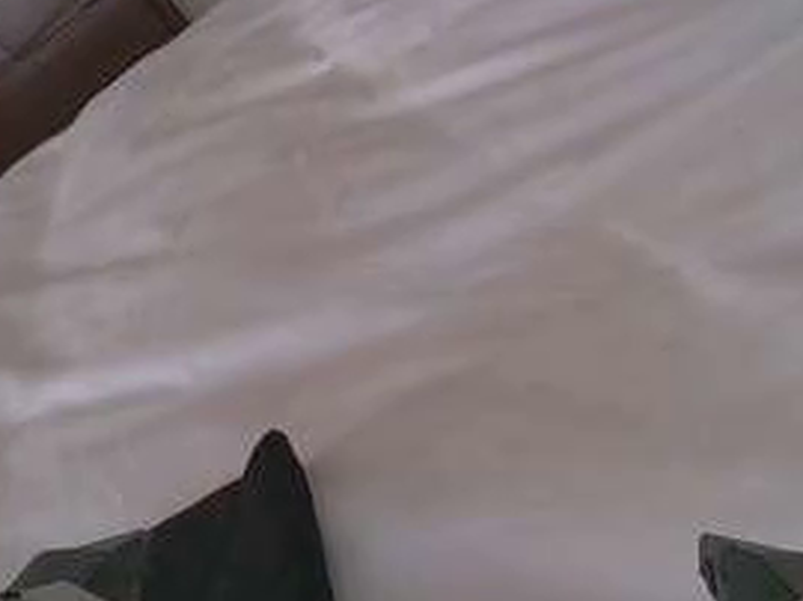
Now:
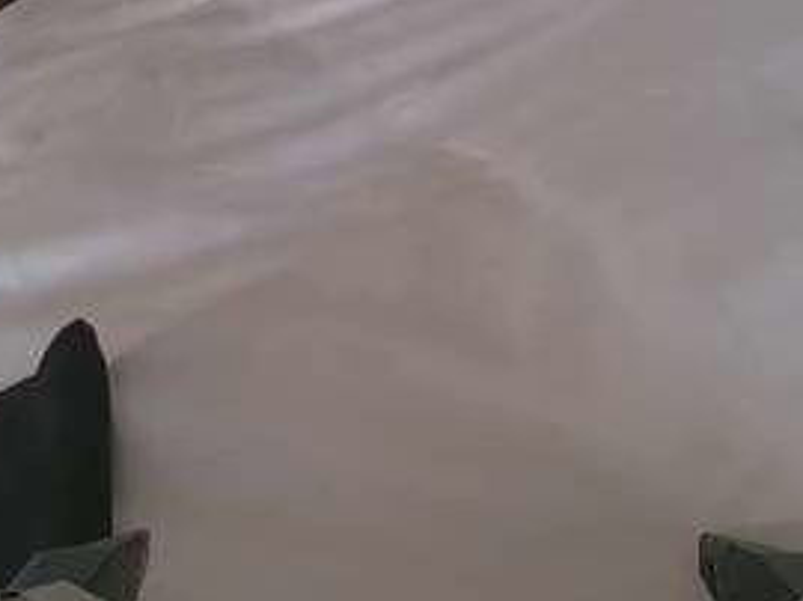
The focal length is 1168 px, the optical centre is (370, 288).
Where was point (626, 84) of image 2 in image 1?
[783, 166]
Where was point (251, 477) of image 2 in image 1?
[472, 582]
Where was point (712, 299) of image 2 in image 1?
out of view
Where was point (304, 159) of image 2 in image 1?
[461, 244]
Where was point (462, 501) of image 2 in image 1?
out of view
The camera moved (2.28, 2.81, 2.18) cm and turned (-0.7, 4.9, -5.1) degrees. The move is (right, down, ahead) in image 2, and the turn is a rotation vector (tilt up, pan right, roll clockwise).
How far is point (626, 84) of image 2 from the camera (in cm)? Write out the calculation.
Same point in image 1: (783, 166)
Lens distortion: small
Corrected for the turn = (783, 166) rotated by (0.7, -4.9, 5.1) degrees = (684, 187)
Disparity in y = 187 - 84 = 103 px
Pixels from centre = 187 - 288 = -101 px
Depth = (focal length · move down - pixels from centre · move ahead) / disparity = (1168 · 2.81 - (-101) · 2.18) / 103 = (3282.08 - (-220.18)) / 103 = 3502.26 / 103 = 34.0 cm
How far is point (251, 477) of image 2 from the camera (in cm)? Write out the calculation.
Same point in image 1: (472, 582)
Lens distortion: small
Corrected for the turn = (472, 582) rotated by (0.7, -4.9, 5.1) degrees = (346, 569)
Disparity in x = 346 - 251 = 95 px
Pixels from centre = 346 - 370 = -24 px
Depth = (focal length · move right - pixels from centre · move ahead) / disparity = (1168 · 2.28 - (-24) · 2.18) / 95 = (2663.04 - (-52.32)) / 95 = 2715.36 / 95 = 28.6 cm
